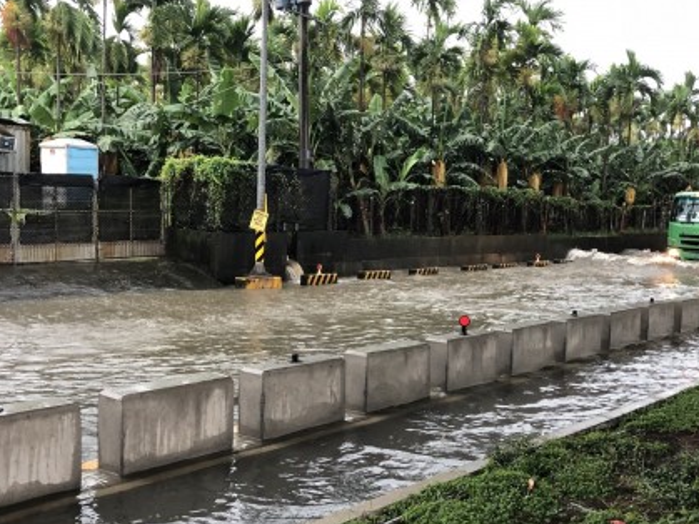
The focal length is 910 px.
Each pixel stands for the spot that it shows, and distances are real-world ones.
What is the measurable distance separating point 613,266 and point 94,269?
917 inches

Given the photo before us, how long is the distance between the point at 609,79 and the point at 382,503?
4939 cm

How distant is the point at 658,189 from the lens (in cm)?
5319

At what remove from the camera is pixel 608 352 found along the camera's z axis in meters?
14.0

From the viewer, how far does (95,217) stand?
24194 millimetres

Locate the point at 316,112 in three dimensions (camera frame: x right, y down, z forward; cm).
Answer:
(-114, -511, 3121)

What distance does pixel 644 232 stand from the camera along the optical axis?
5044 cm

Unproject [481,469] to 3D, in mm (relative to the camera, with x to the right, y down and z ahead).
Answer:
(1047, 1650, 7135)

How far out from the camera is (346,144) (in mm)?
32338

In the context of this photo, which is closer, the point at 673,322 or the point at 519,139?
the point at 673,322

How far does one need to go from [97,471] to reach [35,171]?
24997mm

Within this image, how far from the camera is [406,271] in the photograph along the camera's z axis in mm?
31578

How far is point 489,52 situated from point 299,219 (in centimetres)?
1990

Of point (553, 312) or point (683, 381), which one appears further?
point (553, 312)

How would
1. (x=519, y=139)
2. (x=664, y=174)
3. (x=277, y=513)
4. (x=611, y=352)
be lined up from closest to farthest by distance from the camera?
(x=277, y=513)
(x=611, y=352)
(x=519, y=139)
(x=664, y=174)

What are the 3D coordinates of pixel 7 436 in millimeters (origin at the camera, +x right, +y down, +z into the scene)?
(-2404, 1226, 6361)

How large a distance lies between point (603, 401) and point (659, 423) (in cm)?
185

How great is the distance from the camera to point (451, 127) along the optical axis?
3730 cm

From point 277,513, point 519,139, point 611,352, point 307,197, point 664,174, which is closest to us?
point 277,513

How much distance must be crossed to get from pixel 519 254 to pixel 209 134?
1495 cm

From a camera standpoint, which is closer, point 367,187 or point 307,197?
point 307,197

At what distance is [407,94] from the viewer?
39721 mm

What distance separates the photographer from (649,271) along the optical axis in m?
35.7
